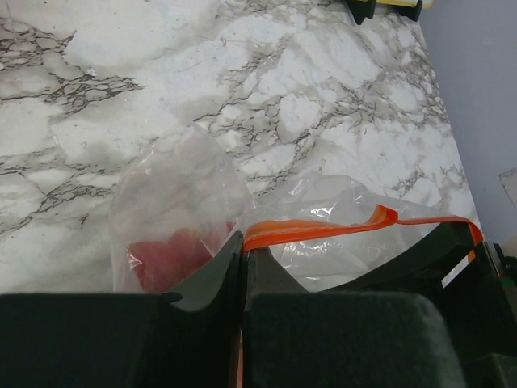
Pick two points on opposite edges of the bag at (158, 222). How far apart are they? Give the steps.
True size ≈ 13.2 cm
Edges: (112, 265), (229, 158)
Size in the image = √((229 − 112)² + (265 − 158)²) = 159 px
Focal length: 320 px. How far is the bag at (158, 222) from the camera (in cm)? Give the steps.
Distance from the camera = focal length × true size / size in the image = 320 × 13.2 / 159 = 26.6 cm
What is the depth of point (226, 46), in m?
0.310
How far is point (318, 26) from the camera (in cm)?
40.3
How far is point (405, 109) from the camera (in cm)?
50.0
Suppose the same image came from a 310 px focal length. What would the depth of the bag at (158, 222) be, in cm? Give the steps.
Distance from the camera = focal length × true size / size in the image = 310 × 13.2 / 159 = 25.7 cm
